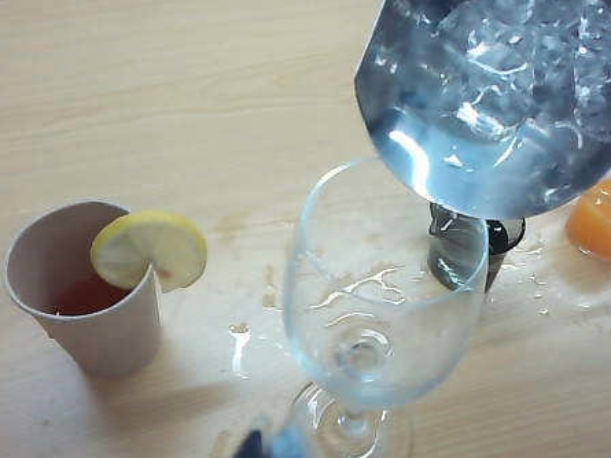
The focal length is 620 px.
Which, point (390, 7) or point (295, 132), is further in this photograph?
point (295, 132)

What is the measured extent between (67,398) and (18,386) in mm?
32

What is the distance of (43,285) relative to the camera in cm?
35.8

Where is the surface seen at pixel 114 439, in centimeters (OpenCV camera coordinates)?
(-10.9, 12.1, 36.8)

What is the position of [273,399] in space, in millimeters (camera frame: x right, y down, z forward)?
(-19, 103, 382)

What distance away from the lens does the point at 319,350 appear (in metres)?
0.244

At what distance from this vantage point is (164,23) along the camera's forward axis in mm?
611

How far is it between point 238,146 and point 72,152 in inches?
5.15

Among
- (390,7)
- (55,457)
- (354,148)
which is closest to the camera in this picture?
(390,7)

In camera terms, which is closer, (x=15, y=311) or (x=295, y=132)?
(x=15, y=311)

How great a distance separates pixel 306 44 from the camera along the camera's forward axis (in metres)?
0.595

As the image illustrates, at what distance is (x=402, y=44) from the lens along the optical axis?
22.7 centimetres

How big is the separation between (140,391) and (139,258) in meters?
0.100

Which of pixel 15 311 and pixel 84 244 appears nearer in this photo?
pixel 84 244

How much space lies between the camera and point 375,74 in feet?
0.719

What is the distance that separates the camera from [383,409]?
0.378m

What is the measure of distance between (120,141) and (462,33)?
1.152 feet

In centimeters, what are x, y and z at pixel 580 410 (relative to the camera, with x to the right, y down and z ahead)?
(16.8, 11.1, 38.1)

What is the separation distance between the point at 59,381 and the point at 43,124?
0.768 feet

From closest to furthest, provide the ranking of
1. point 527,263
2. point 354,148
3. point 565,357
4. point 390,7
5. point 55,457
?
1. point 390,7
2. point 55,457
3. point 565,357
4. point 527,263
5. point 354,148

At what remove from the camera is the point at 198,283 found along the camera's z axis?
432 mm

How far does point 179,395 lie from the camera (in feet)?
1.259

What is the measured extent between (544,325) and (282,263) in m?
0.183
